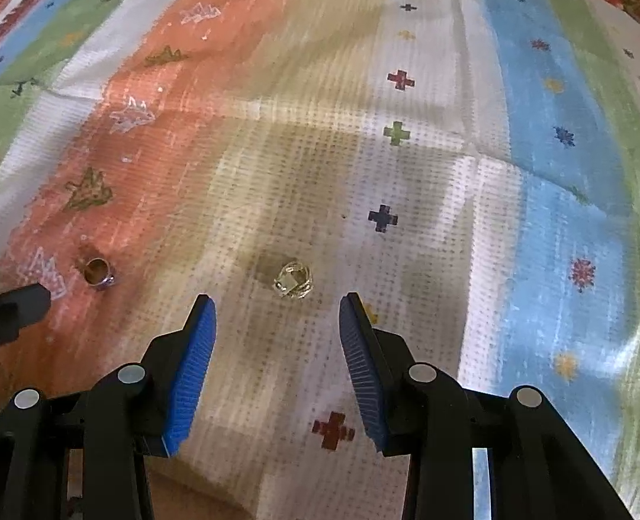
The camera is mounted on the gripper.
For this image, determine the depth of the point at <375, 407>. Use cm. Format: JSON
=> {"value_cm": 8.2}
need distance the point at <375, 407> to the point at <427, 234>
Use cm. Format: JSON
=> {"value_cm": 13.1}
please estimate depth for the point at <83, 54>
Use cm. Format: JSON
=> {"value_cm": 24.7}
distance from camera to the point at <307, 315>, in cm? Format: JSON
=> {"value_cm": 18.2}
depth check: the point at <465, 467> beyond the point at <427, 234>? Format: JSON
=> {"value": false}
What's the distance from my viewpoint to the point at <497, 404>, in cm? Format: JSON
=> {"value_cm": 7.9}
